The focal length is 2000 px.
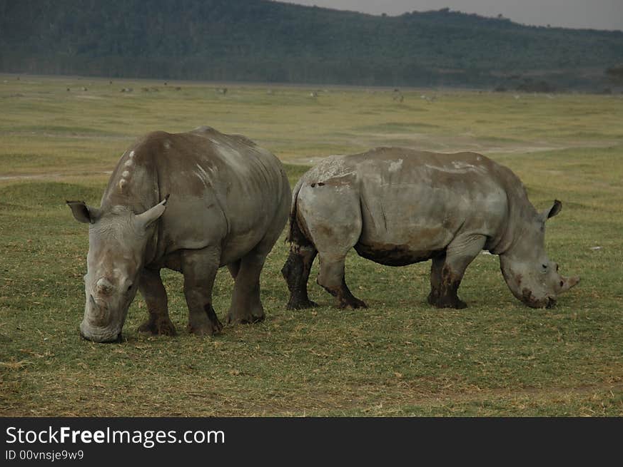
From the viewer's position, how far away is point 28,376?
1597cm

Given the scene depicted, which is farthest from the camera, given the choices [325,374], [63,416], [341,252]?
[341,252]

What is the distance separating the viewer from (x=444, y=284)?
2266cm

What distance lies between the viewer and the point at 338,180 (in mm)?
22033

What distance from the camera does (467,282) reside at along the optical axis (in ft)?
86.0

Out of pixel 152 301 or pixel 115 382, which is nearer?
pixel 115 382

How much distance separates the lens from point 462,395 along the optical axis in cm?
1657

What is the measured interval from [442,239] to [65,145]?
47465 millimetres

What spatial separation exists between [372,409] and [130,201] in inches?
156

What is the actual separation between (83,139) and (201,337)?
58.3 m

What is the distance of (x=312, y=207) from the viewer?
21884 mm

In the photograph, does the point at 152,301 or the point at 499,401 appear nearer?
the point at 499,401

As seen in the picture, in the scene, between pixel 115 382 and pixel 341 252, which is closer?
pixel 115 382

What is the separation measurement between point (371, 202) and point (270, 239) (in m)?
1.46

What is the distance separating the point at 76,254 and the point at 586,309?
26.3ft

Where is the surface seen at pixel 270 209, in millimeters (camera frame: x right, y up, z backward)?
(-431, 253, -20865)

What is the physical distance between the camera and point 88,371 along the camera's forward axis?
1624 cm

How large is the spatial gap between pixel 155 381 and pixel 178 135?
13.2ft

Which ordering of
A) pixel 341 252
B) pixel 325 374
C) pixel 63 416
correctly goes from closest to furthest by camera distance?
pixel 63 416 < pixel 325 374 < pixel 341 252

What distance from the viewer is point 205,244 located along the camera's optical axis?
61.2ft

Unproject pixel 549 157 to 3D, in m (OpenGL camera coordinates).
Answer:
(8.02, 2.55, -67.52)

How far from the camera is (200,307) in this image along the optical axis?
19188mm

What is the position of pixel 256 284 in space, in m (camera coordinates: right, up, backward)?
(-0.58, -0.54, -21.22)
